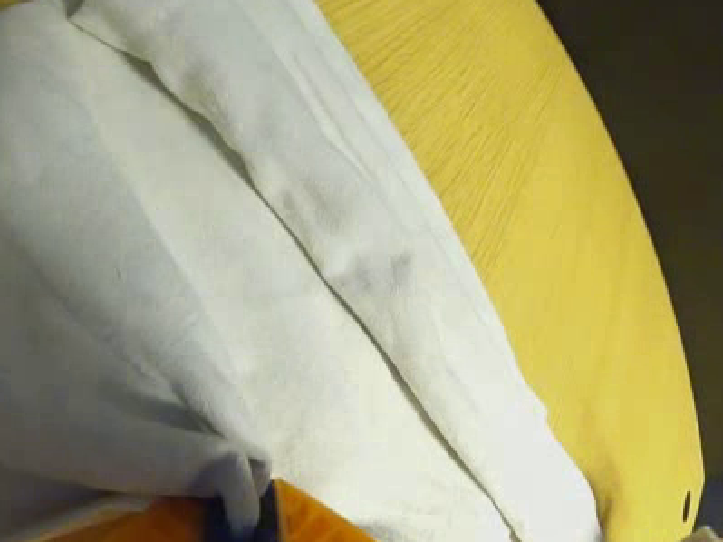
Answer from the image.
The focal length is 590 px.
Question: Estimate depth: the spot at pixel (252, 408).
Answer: approximately 5.4 inches

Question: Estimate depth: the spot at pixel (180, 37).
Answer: approximately 5.4 inches

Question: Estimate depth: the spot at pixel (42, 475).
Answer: approximately 3.8 inches

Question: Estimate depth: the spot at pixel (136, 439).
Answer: approximately 4.3 inches

